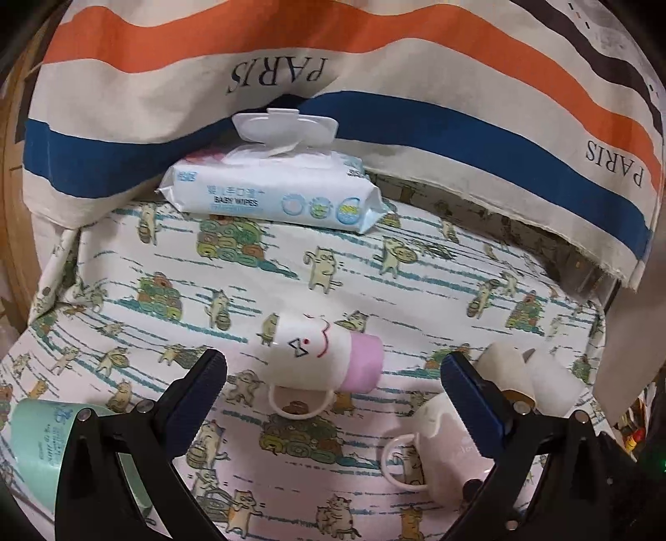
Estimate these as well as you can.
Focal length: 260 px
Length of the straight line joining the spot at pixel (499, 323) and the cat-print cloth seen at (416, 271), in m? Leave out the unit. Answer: 0.160
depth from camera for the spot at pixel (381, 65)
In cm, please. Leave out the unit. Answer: 19.3
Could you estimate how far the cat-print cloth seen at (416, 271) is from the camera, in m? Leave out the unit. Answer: 0.257
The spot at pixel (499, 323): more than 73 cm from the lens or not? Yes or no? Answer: no
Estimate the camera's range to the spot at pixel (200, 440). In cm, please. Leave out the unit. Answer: 16.7
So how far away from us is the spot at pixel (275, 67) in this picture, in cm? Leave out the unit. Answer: 18.1
